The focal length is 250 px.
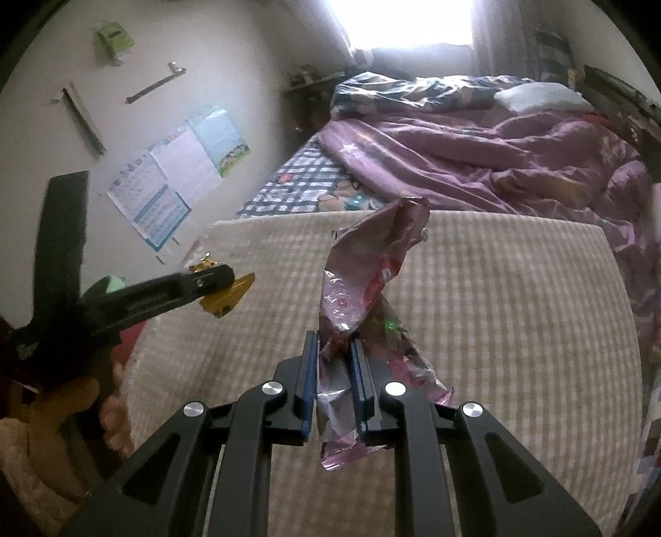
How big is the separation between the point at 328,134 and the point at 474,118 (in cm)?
78.0

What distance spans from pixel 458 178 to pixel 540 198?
28.4 cm

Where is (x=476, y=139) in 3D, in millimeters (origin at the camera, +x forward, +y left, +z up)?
(697, -516, 497)

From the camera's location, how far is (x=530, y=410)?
0.348ft

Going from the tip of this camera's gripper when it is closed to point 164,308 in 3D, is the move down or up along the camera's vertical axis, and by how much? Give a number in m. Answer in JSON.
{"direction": "up", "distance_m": 0.021}

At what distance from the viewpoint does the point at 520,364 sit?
127 millimetres

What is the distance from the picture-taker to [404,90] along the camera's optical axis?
1.166 metres

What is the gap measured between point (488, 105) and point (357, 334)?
55.90 inches

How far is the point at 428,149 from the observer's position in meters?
0.846

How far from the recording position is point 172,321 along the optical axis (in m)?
0.253

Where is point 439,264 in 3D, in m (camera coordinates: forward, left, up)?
(0.195, -0.089, 0.012)

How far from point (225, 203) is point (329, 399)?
199.5 centimetres

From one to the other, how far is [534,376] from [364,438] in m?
0.137

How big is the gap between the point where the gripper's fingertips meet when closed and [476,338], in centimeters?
10.0

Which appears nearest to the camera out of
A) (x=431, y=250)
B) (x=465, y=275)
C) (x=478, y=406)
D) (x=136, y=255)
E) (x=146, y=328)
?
(x=478, y=406)

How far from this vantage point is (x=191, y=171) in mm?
1466

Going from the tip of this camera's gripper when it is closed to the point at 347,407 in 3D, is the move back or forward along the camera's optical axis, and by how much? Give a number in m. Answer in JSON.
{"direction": "back", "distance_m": 0.038}

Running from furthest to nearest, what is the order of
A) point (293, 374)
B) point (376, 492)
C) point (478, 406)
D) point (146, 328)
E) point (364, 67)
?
1. point (364, 67)
2. point (146, 328)
3. point (376, 492)
4. point (293, 374)
5. point (478, 406)

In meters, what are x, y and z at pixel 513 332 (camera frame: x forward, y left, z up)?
(0.141, -0.127, -0.037)

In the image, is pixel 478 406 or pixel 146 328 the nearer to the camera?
pixel 478 406

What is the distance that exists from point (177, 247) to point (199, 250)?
1.456 meters

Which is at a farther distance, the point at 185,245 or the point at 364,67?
the point at 364,67

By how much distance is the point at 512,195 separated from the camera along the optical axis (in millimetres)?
592

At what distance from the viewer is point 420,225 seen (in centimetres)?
12.9

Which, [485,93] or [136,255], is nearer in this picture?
[485,93]

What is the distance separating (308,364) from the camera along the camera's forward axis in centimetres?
8.9

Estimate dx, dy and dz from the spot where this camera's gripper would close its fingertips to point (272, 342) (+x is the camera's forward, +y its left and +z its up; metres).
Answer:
(0.069, 0.049, -0.015)
